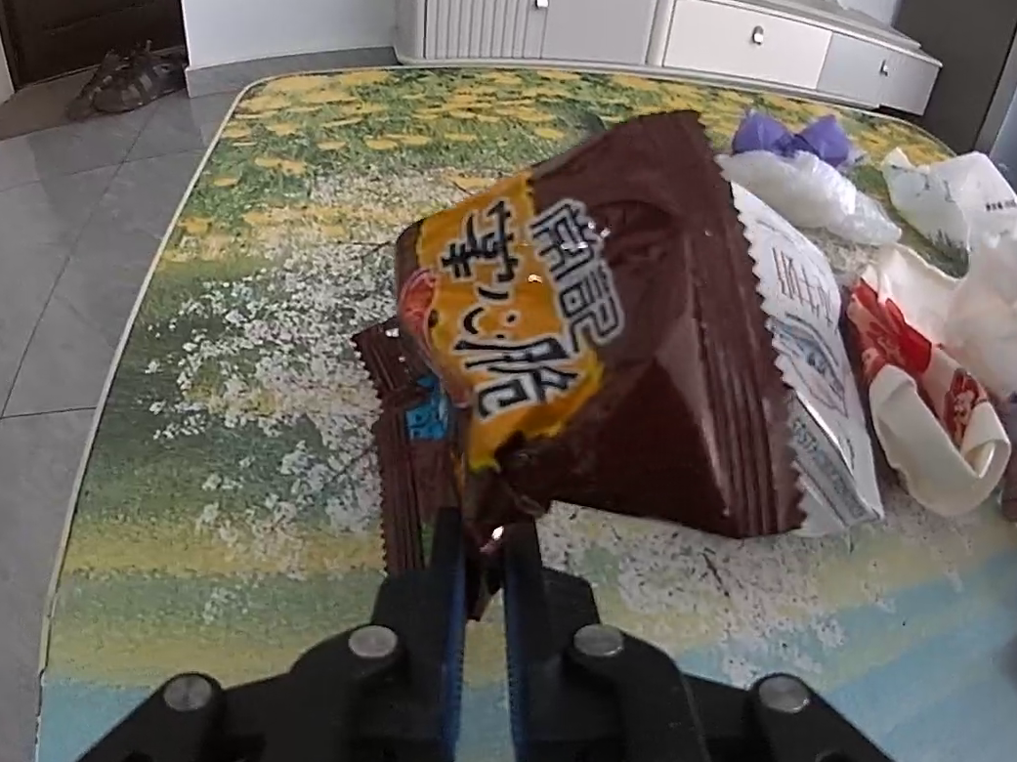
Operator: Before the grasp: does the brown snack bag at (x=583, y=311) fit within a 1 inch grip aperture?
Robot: No.
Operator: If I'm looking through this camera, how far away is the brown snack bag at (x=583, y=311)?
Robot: 0.095 meters.
